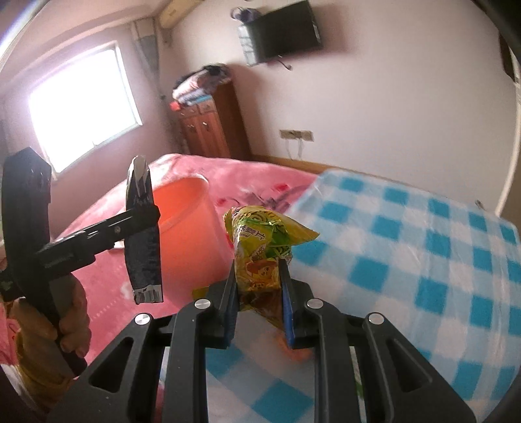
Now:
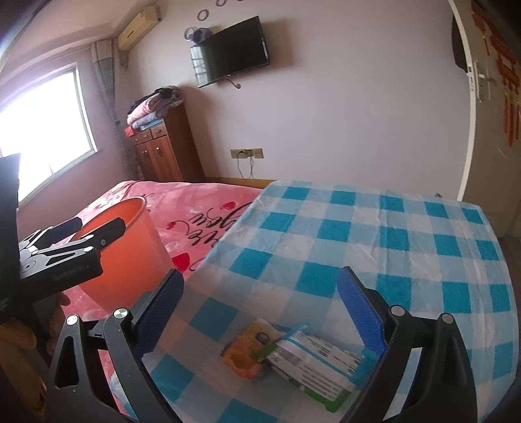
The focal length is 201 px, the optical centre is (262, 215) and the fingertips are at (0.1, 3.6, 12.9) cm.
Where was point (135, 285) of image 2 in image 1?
[192, 264]
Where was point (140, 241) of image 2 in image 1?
[199, 221]
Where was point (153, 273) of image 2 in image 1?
[210, 253]
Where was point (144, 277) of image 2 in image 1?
[201, 256]
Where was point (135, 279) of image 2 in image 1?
[192, 257]
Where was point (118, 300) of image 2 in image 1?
[175, 280]
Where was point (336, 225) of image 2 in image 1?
[388, 223]
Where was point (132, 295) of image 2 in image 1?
[189, 275]
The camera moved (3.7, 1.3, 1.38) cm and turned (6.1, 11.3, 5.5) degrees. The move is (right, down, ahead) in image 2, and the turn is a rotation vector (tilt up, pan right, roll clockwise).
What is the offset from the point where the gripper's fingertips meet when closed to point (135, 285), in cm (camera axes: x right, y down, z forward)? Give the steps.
In image 1: (192, 264)
Lens distortion: too large to triangulate
Depth by eye ~ 24.9 cm
Right of the camera ~ -19.3 cm
Down from the camera ~ 10.7 cm
From the fingertips = (right, down, depth) - fingertips = (-19.3, 10.7, 24.9) - (0.1, 3.6, 12.9) = (-19.4, 7.1, 12.0) cm
Is that point where the fingertips would close? no
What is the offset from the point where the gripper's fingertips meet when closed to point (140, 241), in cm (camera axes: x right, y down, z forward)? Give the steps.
In image 1: (199, 221)
Lens distortion: too large to triangulate
Depth by eye ~ 25.7 cm
Right of the camera ~ -18.2 cm
Down from the camera ~ 3.9 cm
From the fingertips = (right, down, depth) - fingertips = (-18.2, 3.9, 25.7) - (0.1, 3.6, 12.9) = (-18.3, 0.3, 12.8) cm
Is that point where the fingertips would close? no
